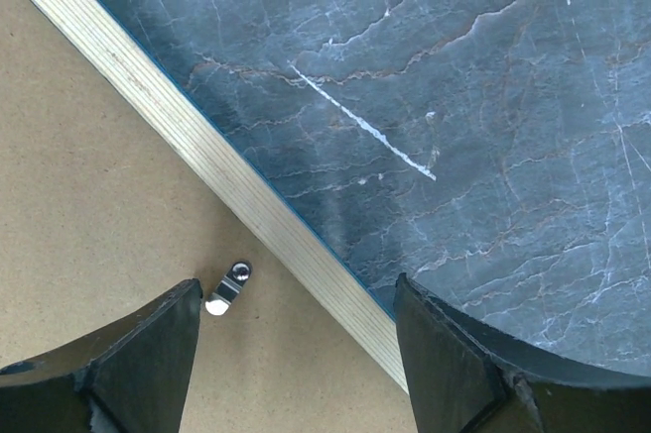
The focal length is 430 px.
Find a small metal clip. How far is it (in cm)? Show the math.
Location: (234, 279)
Opposite edges: (211, 313), (247, 263)
Size in the image = sqrt((247 - 211)**2 + (313 - 263)**2) = 62 px
Real size ~ 2.2 cm
Distance from the camera = focal length * real size / size in the image = 430 * 2.2 / 62 = 15.3 cm
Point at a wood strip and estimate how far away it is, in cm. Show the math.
Location: (302, 252)
Opposite edges: (218, 195), (249, 166)
Size in the image = sqrt((249 - 218)**2 + (195 - 166)**2) = 42 px
Real size ~ 1.5 cm
Distance from the camera = focal length * real size / size in the image = 430 * 1.5 / 42 = 15.4 cm
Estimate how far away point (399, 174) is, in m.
0.161
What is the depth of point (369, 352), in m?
0.162
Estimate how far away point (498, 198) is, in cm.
16.5
